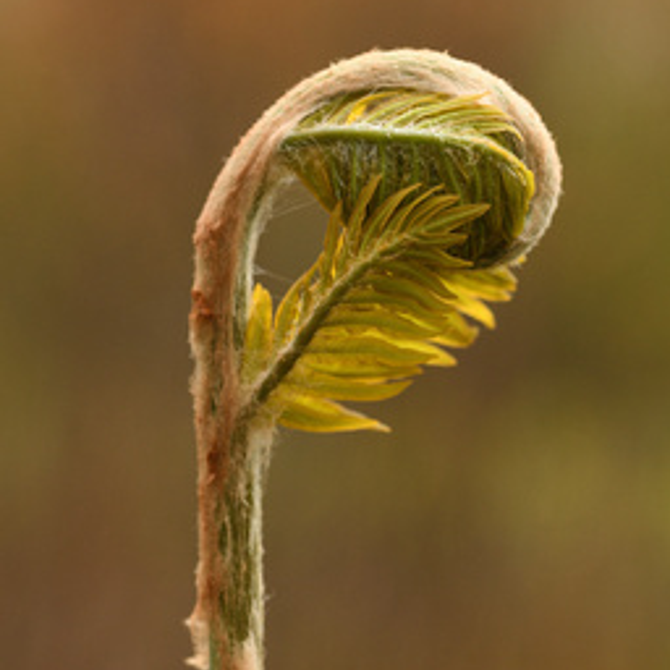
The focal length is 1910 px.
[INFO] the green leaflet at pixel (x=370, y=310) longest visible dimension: 1.1 inches
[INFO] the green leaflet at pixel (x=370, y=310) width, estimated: 0.5 inches
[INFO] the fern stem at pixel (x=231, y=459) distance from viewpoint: 6.5 inches
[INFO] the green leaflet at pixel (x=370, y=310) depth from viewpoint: 6.5 inches
